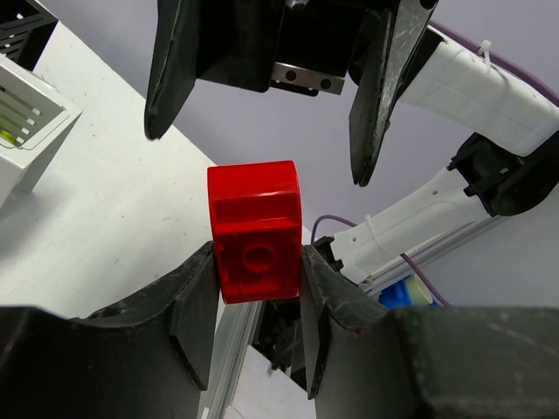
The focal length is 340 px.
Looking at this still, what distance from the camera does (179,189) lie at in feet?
1.89

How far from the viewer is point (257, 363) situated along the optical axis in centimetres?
46.6

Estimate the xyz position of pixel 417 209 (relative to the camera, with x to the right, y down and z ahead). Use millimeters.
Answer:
(185, -4, 436)

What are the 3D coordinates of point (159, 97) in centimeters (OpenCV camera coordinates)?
(-4.2, -4.3, 12.6)

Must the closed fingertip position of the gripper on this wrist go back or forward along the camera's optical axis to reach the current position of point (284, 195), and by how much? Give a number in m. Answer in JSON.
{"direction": "back", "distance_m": 0.030}

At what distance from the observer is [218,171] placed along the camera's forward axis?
122 mm

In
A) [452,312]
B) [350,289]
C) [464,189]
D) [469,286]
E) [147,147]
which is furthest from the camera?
[469,286]

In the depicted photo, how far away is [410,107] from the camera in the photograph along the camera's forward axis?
0.67 m

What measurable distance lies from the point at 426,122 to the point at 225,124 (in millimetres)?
409

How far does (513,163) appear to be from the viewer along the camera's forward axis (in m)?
0.37

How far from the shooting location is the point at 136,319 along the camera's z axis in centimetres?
6.8

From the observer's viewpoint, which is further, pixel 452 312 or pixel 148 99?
pixel 148 99

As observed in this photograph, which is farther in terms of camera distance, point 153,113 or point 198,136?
point 198,136

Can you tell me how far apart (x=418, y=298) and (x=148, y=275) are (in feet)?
2.13

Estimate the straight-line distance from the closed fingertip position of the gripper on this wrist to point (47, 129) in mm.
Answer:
233

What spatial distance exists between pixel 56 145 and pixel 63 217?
0.10 meters

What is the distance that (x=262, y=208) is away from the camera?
12.1 cm

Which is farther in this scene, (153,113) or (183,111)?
(183,111)

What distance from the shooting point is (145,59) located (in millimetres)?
680

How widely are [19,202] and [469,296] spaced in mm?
854

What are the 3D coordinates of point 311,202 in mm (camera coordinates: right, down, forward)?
(89, -25, 793)

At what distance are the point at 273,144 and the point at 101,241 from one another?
0.43 m

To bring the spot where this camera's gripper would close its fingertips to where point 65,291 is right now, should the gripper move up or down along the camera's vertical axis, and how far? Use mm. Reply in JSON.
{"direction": "down", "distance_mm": 62}

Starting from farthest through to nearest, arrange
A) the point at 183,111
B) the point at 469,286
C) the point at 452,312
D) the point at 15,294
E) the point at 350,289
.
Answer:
the point at 469,286
the point at 183,111
the point at 15,294
the point at 350,289
the point at 452,312

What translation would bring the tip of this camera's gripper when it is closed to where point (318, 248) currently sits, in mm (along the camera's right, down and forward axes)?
(73, 36, 362)

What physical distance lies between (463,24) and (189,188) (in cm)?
55.0

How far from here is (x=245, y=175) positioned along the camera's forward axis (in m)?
0.12
